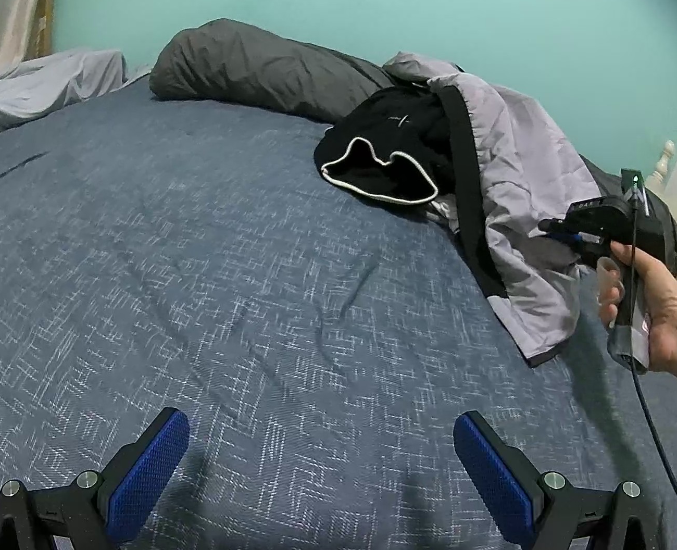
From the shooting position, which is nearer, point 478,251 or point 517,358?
point 517,358

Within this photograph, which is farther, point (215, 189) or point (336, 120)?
point (336, 120)

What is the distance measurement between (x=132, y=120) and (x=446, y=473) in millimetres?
734

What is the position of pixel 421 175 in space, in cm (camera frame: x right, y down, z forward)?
(10.7, -13.0, 39.4)

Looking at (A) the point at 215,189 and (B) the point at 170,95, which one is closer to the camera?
(A) the point at 215,189

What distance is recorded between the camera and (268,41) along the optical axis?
0.65 metres

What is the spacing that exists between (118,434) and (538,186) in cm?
51.6

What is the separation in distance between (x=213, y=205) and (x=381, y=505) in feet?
0.97

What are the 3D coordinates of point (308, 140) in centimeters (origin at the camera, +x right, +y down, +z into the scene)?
(-5.3, -24.9, 55.5)

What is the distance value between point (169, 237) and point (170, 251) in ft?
0.07

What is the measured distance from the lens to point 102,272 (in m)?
0.19

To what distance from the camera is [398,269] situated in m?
0.30

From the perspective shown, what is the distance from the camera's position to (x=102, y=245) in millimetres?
214

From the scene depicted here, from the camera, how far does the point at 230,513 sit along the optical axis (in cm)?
11.0

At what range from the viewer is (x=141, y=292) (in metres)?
0.19

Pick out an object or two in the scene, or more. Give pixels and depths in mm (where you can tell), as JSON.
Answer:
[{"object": "turquoise wall", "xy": [371, 7]}, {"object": "black zip band", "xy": [472, 186]}, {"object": "long dark grey rolled duvet", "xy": [258, 77], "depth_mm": 635}]

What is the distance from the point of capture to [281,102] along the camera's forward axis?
2.200 feet

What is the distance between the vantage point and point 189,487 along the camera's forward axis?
112 millimetres
